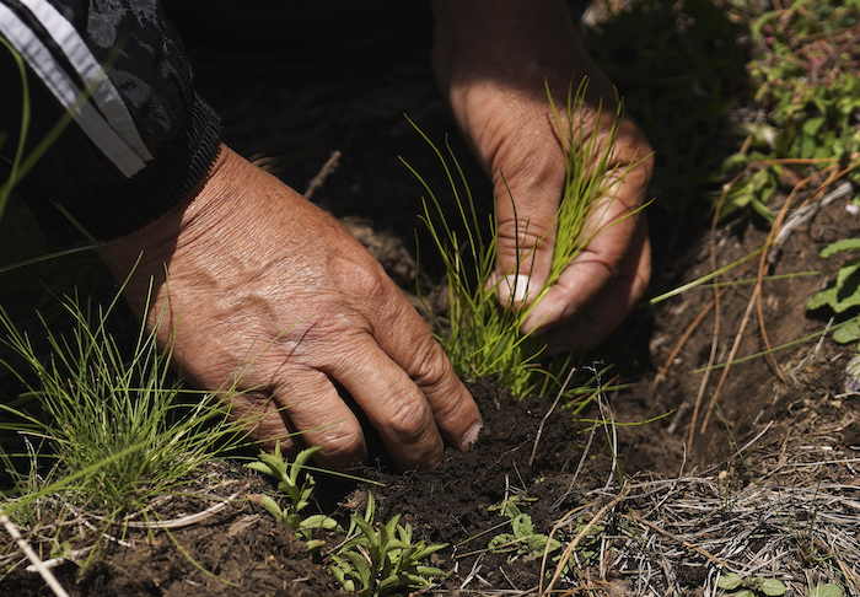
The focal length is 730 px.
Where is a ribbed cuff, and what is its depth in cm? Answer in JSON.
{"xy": [143, 187], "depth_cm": 29.9}
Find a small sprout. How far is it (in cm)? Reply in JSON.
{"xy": [293, 494], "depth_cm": 28.6}
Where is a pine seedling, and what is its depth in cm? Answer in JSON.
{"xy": [476, 257], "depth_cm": 37.7}
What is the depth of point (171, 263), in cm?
31.4
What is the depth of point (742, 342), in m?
0.40
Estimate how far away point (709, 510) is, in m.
0.31
